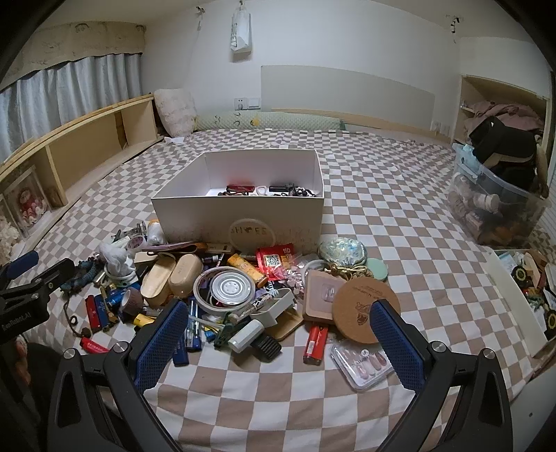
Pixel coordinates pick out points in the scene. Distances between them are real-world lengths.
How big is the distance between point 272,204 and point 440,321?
13.00 inches

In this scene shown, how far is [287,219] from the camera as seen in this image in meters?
0.340

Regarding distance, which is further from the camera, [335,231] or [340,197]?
[340,197]

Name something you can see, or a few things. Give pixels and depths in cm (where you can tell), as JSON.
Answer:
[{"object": "cork coaster", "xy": [365, 306], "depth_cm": 25.6}, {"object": "clear storage bin", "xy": [493, 205]}, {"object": "clear tape reel", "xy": [226, 289]}]

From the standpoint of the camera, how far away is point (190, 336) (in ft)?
0.814

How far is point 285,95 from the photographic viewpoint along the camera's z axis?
1111 millimetres

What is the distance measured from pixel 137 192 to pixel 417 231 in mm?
823

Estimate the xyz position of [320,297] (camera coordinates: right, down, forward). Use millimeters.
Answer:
(55, 79, 278)

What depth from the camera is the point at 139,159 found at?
2.642ft

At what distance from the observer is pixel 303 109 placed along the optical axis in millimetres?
1164

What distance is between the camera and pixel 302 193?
50.3 centimetres

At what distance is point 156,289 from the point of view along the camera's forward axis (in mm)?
276

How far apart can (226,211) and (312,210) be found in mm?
139

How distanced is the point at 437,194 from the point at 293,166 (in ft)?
1.653

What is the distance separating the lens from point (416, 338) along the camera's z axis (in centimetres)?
6.9

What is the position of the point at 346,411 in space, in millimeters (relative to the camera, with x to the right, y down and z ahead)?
(74, 192, 173)

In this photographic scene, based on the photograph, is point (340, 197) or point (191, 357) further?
point (340, 197)

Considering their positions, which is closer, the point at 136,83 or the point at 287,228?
the point at 287,228
